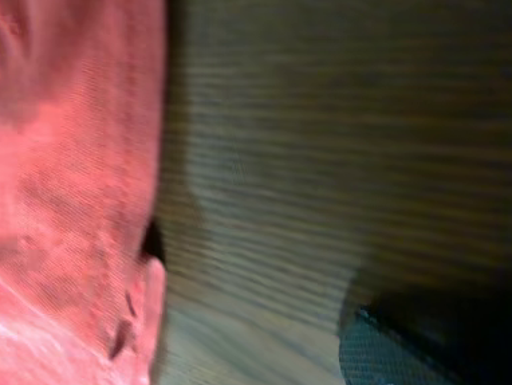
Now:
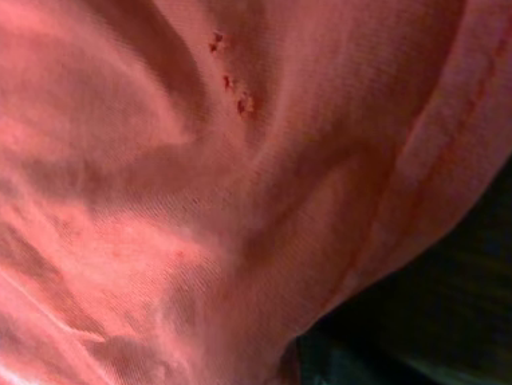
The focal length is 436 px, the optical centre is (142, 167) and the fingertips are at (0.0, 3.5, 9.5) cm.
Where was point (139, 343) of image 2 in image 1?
[4, 234]
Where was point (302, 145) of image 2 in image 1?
[49, 47]
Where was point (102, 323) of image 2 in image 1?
out of view
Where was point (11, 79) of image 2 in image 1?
out of view
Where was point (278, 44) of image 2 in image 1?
out of view
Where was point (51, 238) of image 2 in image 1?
out of view
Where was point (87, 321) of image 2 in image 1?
out of view
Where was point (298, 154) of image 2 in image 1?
[50, 54]
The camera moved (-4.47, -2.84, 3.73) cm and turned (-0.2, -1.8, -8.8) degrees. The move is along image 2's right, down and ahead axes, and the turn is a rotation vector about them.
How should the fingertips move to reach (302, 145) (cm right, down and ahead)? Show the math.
Same point in image 1: (49, 47)
Lens distortion: small
With the camera's turn undone = (49, 47) rotated by (0.2, 1.8, 8.8) degrees = (83, 34)
Shift in x = 83 - 302 = -219 px
Pixels from centre = 83 - 142 = -59 px
Depth = (focal length × move right - pixels from centre × move ahead) / shift = (436 × (-4.47) - (-59) × 3.73) / (-219) = (-1948.92 - (-220.07)) / (-219) = -1728.85 / (-219) = 7.9 cm
Right of the camera = (x - centre x) × depth / focal length = (302 - 142) × 7.9 / 436 = 2.9 cm
Down from the camera = (y - centre y) × depth / focal length = (145 - 167) × 7.9 / 436 = -0.4 cm
From the fingertips = (right, down, depth) - fingertips = (2.9, -0.4, 7.9) - (0.0, 3.5, 9.5) = (2.9, -3.9, -1.6) cm
Is that point where the fingertips would close? no
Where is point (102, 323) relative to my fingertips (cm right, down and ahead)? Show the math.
Same point in image 1: out of view, so can't triangulate
Depth by eye ≈ 12.5 cm
Right of the camera = (x - centre x) × depth / focal length = (102 - 142) × 12.5 / 436 = -1.1 cm
Down from the camera = (y - centre y) × depth / focal length = (323 - 167) × 12.5 / 436 = 4.5 cm
From the fingertips = (right, down, depth) - fingertips = (-1.1, 4.5, 12.5) - (0.0, 3.5, 9.5) = (-1.1, 1.0, 3.0) cm
Is that point where the fingertips would close? no
